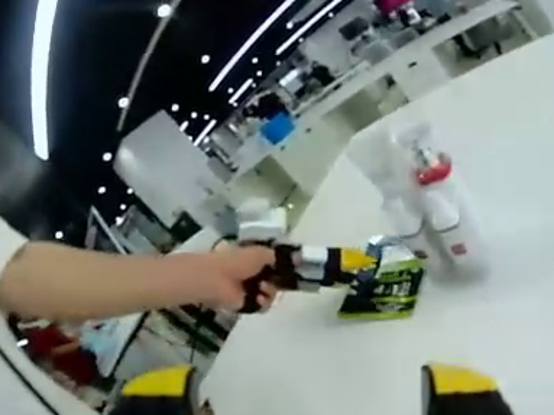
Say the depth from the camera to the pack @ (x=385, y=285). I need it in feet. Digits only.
1.2

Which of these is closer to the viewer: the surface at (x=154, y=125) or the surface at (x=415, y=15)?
surface at (x=415, y=15)

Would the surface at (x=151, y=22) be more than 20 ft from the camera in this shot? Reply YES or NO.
NO

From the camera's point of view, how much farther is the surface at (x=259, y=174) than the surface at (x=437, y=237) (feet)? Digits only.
12.3

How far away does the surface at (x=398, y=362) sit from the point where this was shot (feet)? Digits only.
0.9

